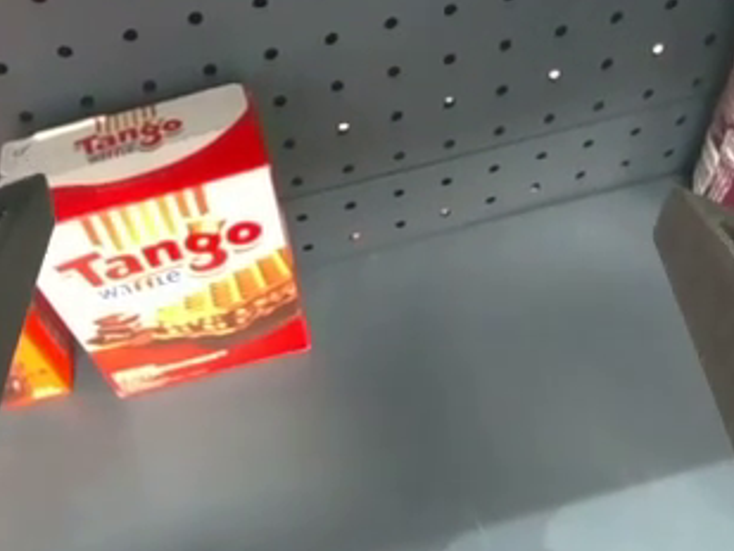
[INFO] less depth (the surface at (122,511) vs the surface at (93,127)): the surface at (93,127)
[INFO] less depth (the surface at (60,100) vs the surface at (549,36)): the surface at (60,100)
[INFO] less depth (the surface at (433,136) vs the surface at (100,103)): the surface at (100,103)
[INFO] the surface at (262,157) depth from viewpoint: 28.4cm
[INFO] the surface at (549,36) ↔ the surface at (122,511) distance: 29.0cm
[INFO] direct distance the surface at (100,103)–the surface at (93,127): 1.5cm
[INFO] straight-line distance the surface at (433,136) to the surface at (262,157): 11.8cm
